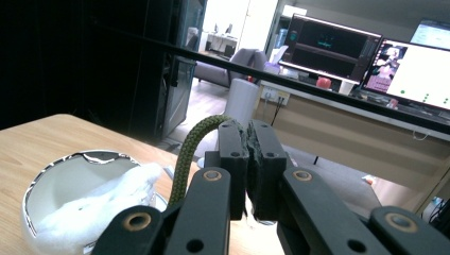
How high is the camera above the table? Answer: It's 29.3 cm up.
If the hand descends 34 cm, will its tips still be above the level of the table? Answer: no
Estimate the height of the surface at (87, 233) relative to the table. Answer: It's 11.2 cm up.
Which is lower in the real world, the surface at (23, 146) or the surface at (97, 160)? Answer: The surface at (23, 146) is lower.
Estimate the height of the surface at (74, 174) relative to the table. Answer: It's 8.6 cm up.
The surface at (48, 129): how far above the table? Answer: It's 0.0 cm up.
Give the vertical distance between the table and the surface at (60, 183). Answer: Its height is 7.9 cm.
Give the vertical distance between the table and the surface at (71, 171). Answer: Its height is 9.2 cm.
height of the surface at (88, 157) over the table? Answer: Its height is 11.5 cm.
